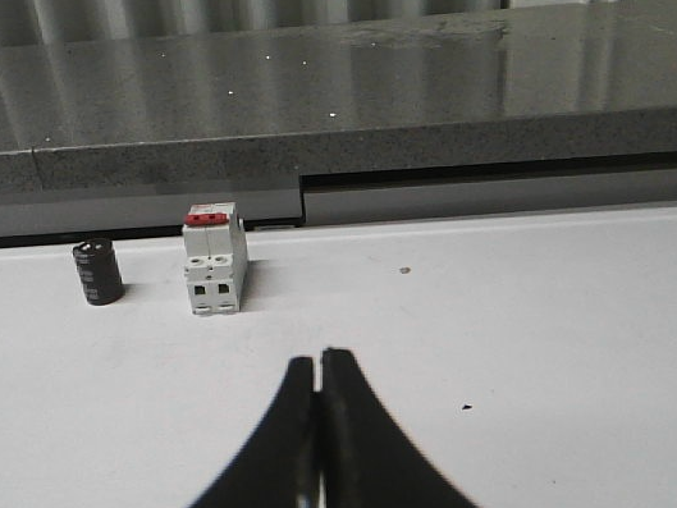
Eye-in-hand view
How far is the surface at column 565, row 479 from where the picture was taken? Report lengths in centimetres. 32.7 cm
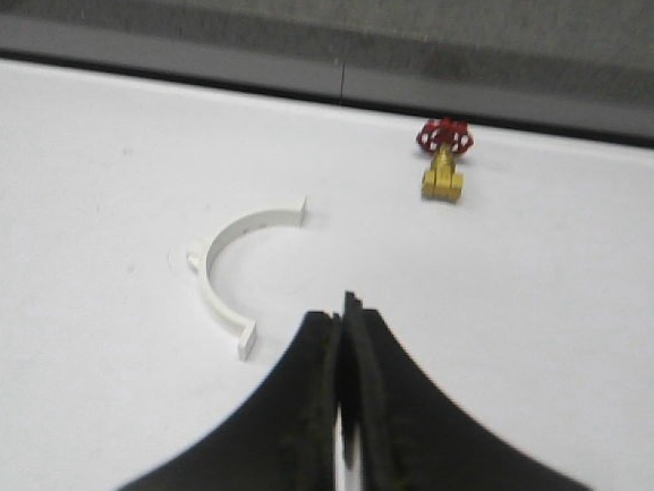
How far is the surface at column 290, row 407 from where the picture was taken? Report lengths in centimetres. 8.2 cm
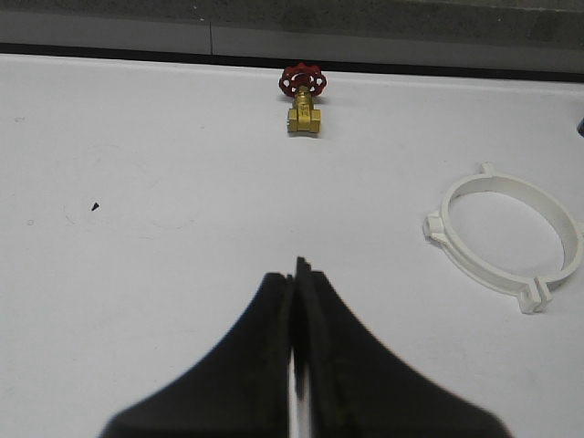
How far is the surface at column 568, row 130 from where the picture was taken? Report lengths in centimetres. 51.8 cm
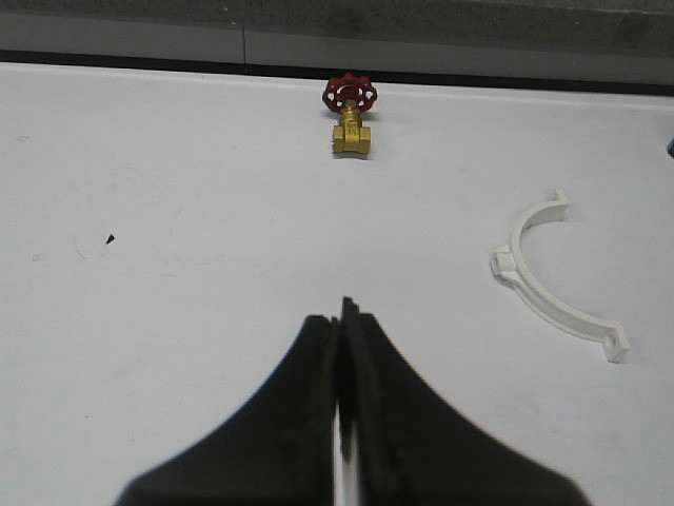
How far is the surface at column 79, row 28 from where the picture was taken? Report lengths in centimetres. 51.4 cm
